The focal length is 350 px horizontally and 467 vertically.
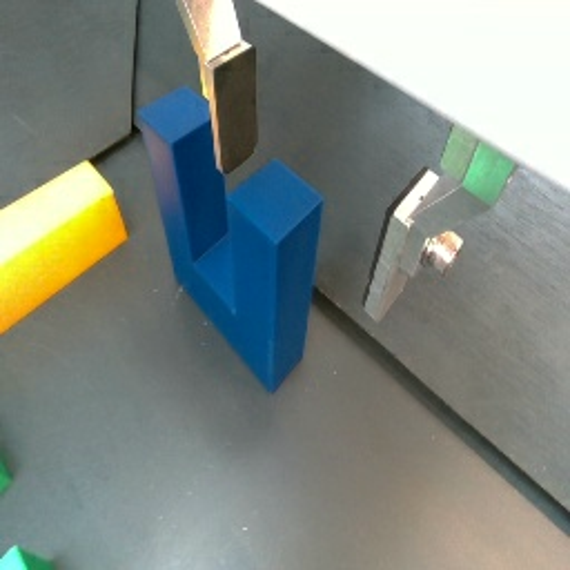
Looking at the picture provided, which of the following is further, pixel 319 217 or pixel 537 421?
pixel 537 421

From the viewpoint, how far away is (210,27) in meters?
0.143

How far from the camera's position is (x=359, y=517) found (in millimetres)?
183

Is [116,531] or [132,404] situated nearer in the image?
[116,531]

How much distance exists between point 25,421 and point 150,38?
10.43 inches

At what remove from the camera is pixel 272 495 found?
186 millimetres

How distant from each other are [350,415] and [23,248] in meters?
0.216

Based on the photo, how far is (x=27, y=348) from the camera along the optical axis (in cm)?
22.2

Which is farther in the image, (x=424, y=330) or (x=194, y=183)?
(x=424, y=330)

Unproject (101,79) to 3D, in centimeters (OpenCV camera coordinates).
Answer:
(-15.9, -14.0, 31.0)

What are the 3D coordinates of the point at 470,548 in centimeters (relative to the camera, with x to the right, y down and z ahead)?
(9.9, 10.1, 17.7)

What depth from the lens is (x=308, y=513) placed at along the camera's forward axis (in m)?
0.183

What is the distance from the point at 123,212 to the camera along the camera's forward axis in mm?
285

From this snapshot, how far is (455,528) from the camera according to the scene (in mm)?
182

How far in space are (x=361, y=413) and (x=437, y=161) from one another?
12.4 centimetres

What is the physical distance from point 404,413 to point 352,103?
6.10 inches

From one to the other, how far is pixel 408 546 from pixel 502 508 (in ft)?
0.185

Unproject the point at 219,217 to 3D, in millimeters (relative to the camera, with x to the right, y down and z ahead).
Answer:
(-36, -33, 215)

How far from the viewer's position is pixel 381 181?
0.226 metres

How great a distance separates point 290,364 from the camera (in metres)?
0.213

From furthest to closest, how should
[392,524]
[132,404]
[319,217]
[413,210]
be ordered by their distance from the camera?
1. [132,404]
2. [392,524]
3. [319,217]
4. [413,210]

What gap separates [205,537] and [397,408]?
0.401 feet

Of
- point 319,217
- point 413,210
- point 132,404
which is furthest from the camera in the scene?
point 132,404
